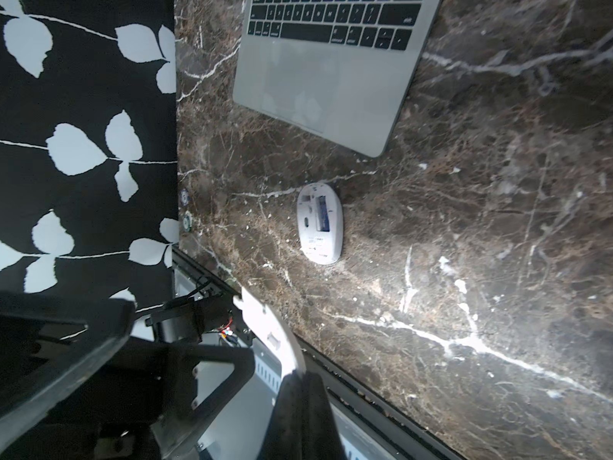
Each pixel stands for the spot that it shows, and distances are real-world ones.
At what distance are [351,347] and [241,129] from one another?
370 mm

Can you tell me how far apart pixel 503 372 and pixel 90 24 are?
0.843m

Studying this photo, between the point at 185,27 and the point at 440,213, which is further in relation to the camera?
the point at 185,27

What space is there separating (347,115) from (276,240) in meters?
0.206

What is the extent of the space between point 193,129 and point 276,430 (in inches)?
24.46

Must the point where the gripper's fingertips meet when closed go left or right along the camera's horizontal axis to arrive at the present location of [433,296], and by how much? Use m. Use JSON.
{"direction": "right", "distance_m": 0.130}

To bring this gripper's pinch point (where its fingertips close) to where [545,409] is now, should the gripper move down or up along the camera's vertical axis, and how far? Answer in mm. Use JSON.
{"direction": "down", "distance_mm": 83}

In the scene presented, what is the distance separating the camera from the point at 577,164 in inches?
7.46

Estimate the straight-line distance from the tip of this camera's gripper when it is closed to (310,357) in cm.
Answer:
32.6

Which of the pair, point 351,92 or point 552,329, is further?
point 351,92

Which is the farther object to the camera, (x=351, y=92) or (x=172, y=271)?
(x=172, y=271)

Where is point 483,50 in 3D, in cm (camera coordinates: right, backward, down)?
(14.5, -21.9, -13.7)

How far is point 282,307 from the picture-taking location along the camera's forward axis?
16.67 inches

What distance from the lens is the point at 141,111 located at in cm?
60.7

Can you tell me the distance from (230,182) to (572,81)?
45.2cm

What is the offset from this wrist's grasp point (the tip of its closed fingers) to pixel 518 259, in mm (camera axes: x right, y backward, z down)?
(176, -122, -30)

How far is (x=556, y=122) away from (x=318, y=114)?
0.221 m

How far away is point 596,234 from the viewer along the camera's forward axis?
0.186 m

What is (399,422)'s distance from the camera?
30.2 centimetres

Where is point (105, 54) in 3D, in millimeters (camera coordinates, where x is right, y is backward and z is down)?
(-427, -542, -347)

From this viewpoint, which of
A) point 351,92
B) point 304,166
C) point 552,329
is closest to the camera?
point 552,329

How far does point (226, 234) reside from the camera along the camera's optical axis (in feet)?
1.715

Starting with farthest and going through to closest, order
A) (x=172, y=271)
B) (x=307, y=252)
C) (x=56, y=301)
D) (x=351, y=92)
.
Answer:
(x=172, y=271), (x=307, y=252), (x=351, y=92), (x=56, y=301)

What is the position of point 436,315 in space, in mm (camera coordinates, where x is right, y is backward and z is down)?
(131, -262, 80)

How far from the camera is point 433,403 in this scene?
271 mm

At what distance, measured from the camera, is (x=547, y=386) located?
0.686 feet

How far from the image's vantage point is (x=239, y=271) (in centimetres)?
50.3
